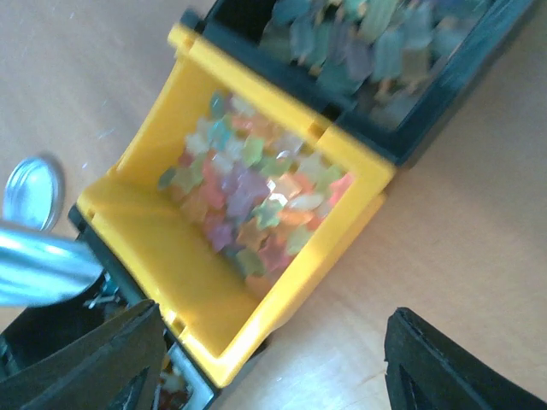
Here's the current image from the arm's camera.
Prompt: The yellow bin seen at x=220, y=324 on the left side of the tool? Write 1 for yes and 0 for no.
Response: 1

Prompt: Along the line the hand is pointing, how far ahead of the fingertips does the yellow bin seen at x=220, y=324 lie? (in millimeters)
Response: 55 mm

